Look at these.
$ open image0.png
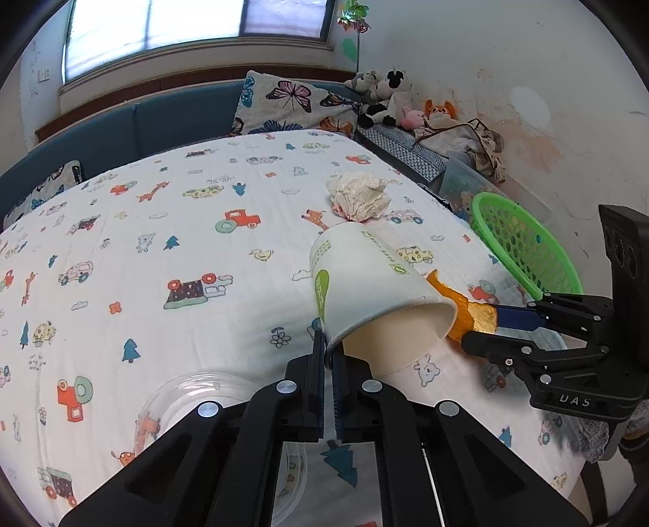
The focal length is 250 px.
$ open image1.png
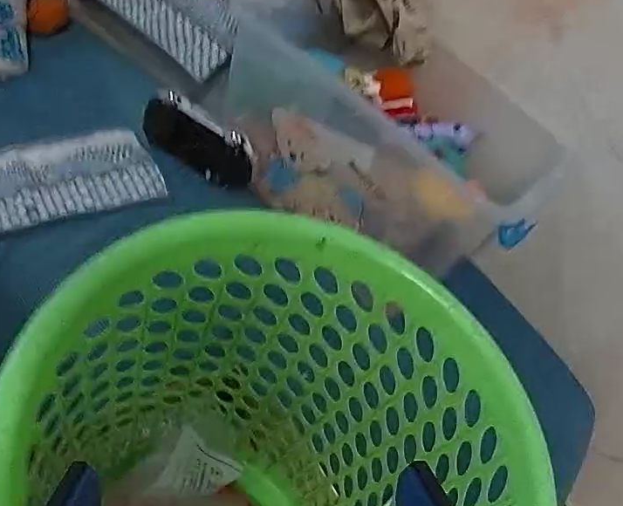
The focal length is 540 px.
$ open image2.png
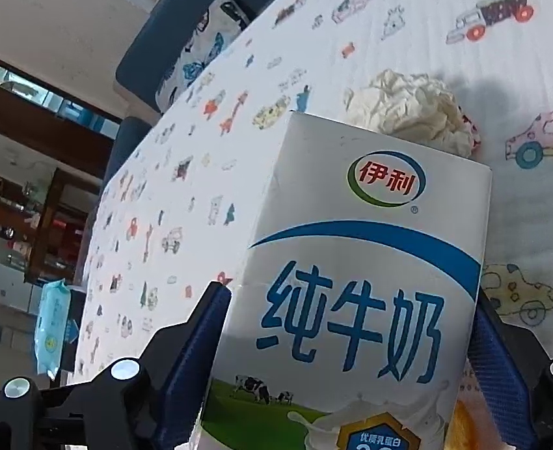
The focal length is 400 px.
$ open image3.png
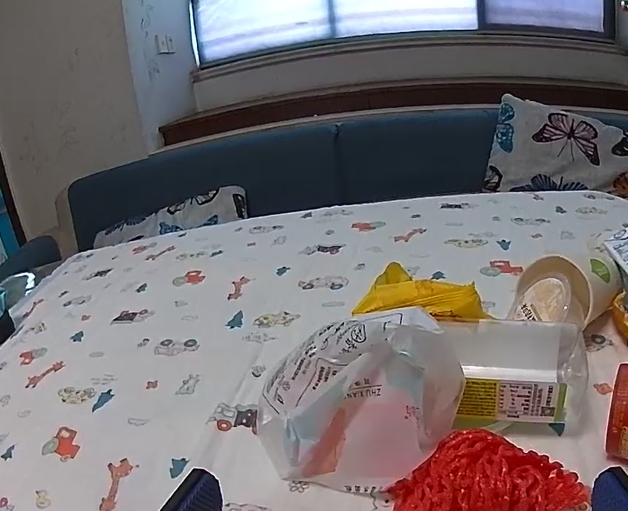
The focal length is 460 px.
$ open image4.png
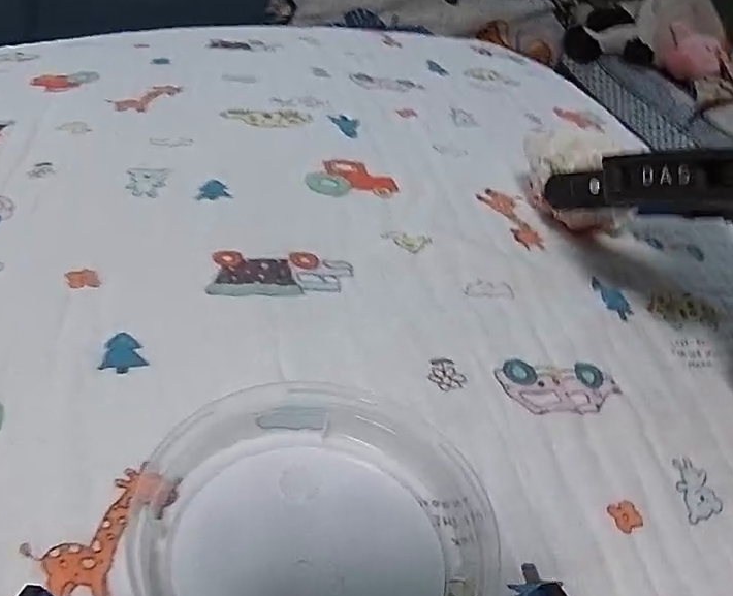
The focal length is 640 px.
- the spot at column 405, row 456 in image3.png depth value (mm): 204
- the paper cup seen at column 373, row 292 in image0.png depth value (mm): 109
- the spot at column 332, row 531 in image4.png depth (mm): 165
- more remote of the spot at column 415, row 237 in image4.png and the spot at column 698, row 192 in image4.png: spot at column 415, row 237 in image4.png
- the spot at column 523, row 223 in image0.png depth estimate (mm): 379
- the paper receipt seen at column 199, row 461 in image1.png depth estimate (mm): 332
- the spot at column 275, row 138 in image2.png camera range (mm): 306
